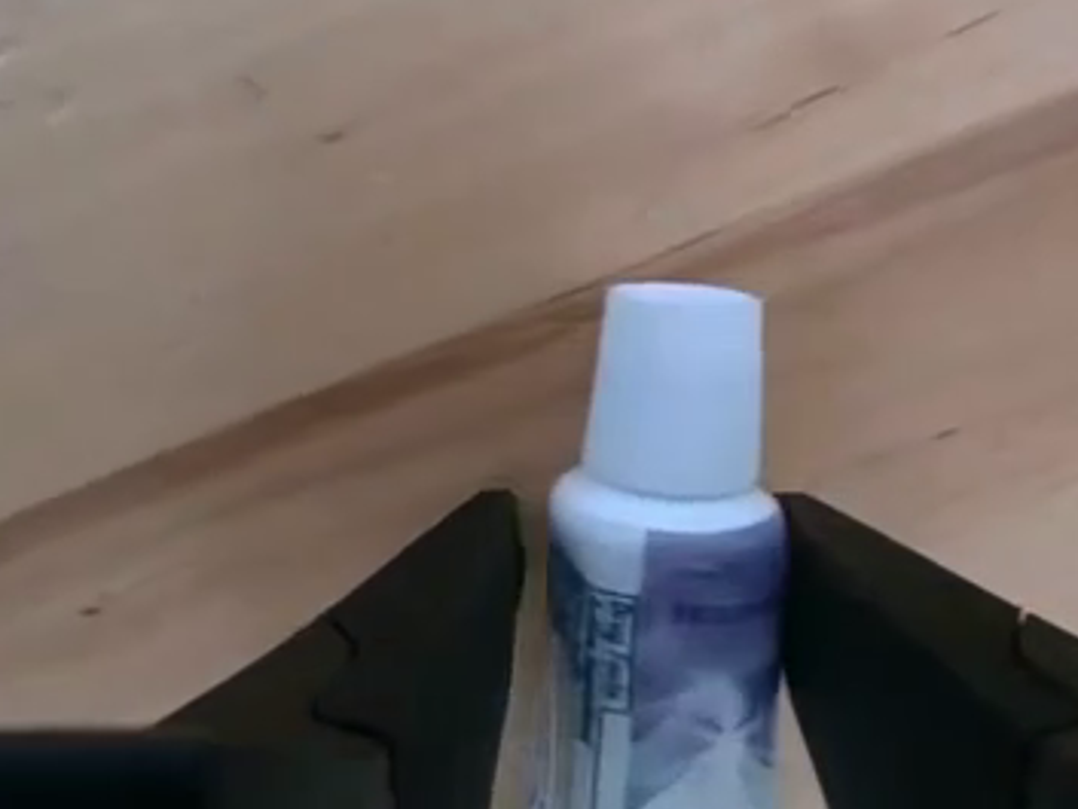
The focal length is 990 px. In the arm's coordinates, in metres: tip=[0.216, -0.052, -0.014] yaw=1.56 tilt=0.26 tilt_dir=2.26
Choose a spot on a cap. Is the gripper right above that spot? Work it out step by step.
Cap: pixel (676, 392)
Spot straight below the gripper: (646, 545)
Gap right in the image ≈ -0.002 m
Gap up in the image ≈ 0.020 m
Image right, in the arm's axes = (cos(yaw), sin(yaw)) = (cos(1.56), sin(1.56)) = (0.011, 1.000)
Image up, in the arm's axes = (-sin(yaw), cos(yaw)) = (-1.000, 0.011)
Move = gap right · image right + gap up · image up = -0.002 · (0.011, 1.000) + 0.020 · (-1.000, 0.011) = (-0.020, -0.002) m
Goal = tip + move = (0.216, -0.052) + (-0.020, -0.002) = (0.196, -0.054) m
Length of the move = √((-0.020)² + (-0.002)²) = 0.02010 m
Lined up (within 0.02 m)? 0.02010 ≥ 0.02, so no
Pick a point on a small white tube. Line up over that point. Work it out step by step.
Small white tube: pixel (661, 615)
Spot straight below the gripper: (646, 545)
Gap right in the image ≈ -0.005 m
Gap up in the image ≈ 0.000 m
Image right, in the arm's axes = (cos(yaw), sin(yaw)) = (cos(1.56), sin(1.56)) = (0.011, 1.000)
Image up, in the arm's axes = (-sin(yaw), cos(yaw)) = (-1.000, 0.011)
Move = gap right · image right + gap up · image up = -0.005 · (0.011, 1.000) + 0.000 · (-1.000, 0.011) = (0.000, -0.005) m
Goal = tip + move = (0.216, -0.052) + (0.000, -0.005) = (0.216, -0.057) m
Length of the move = √(0.000² + (-0.005)²) = 0.005 m
Lined up to begin with (within 0.02 m)? 0.005 < 0.02, so yes
